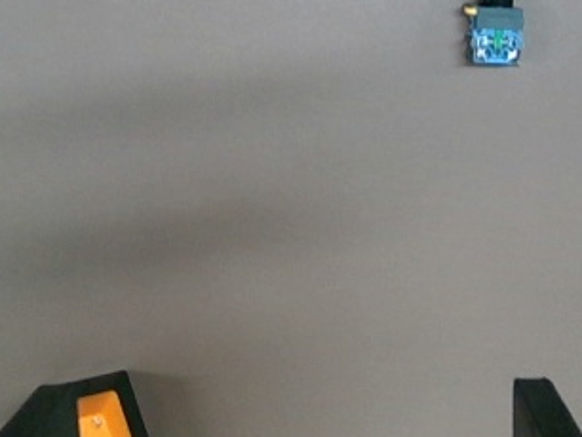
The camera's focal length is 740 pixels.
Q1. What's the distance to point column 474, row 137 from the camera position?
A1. 20.9 in

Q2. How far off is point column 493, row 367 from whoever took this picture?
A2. 23.0 in

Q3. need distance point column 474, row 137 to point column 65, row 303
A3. 13.1 in

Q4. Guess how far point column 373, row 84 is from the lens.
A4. 20.6 in

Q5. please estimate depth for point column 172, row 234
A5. 22.2 in

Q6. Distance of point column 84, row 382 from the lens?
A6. 23.6 in

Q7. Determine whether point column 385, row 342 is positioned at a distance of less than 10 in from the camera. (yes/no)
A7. No

